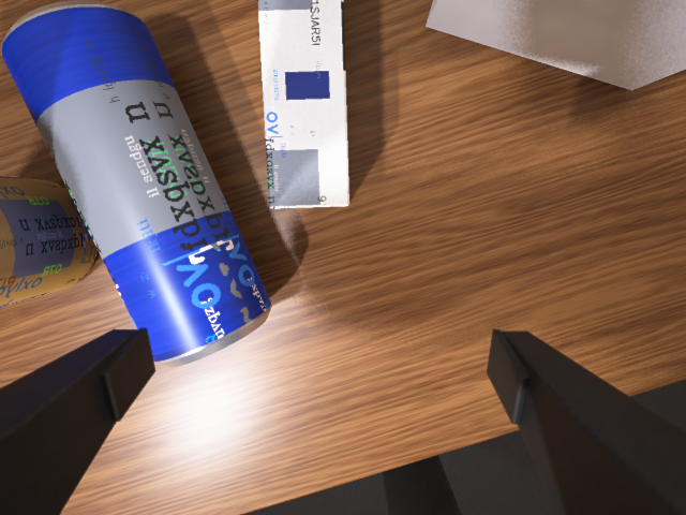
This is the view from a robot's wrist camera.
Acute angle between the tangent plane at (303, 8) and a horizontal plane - 0°
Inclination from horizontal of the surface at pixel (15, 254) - 90°
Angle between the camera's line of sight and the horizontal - 83°
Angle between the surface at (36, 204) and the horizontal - 90°
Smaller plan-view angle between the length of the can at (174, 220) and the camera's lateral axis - 67°
